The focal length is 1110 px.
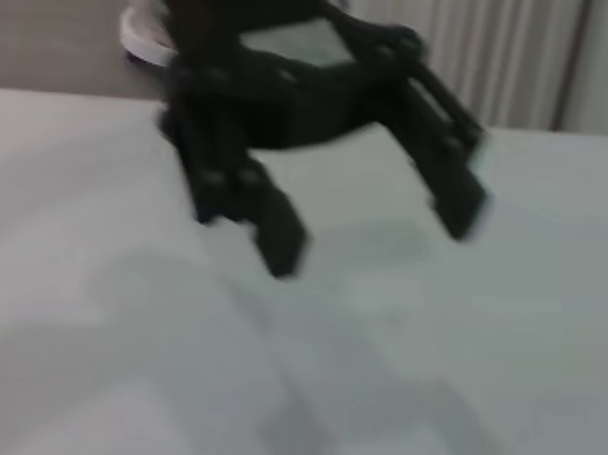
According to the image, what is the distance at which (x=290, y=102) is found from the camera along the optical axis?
1.058 ft

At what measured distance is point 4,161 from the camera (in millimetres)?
659

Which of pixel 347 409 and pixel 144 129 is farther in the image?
pixel 144 129

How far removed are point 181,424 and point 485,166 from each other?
31.5 centimetres

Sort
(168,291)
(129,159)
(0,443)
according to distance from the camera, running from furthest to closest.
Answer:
1. (129,159)
2. (168,291)
3. (0,443)

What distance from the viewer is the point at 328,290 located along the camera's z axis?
57.3 cm

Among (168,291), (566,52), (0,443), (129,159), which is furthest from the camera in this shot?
(566,52)

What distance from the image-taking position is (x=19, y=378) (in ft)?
1.61

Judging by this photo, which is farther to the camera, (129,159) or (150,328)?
(129,159)

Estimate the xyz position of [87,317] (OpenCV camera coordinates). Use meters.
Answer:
(-0.103, 0.043, 0.534)

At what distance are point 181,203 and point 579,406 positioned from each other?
0.831ft

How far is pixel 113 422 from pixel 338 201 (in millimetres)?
231

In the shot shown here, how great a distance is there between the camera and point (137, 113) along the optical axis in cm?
73.0

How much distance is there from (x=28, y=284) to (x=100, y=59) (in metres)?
1.63

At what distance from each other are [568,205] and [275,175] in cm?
17.9

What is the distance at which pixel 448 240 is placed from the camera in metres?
0.63

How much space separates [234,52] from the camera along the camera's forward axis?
329 millimetres

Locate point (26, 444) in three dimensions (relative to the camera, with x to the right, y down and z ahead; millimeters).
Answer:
(-112, 89, 456)

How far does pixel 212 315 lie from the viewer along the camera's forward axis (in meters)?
0.54

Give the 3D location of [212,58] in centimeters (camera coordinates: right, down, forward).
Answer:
(-2.6, -4.9, 32.8)

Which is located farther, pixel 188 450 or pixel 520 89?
pixel 520 89

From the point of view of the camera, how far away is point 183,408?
1.584ft

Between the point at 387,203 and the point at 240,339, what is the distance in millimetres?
166
